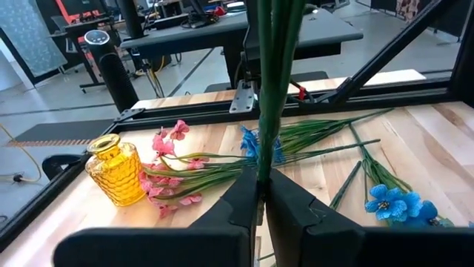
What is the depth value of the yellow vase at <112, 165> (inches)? Its depth is about 13.2 in.
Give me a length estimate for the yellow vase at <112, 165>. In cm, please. About 10.8 cm, I think.
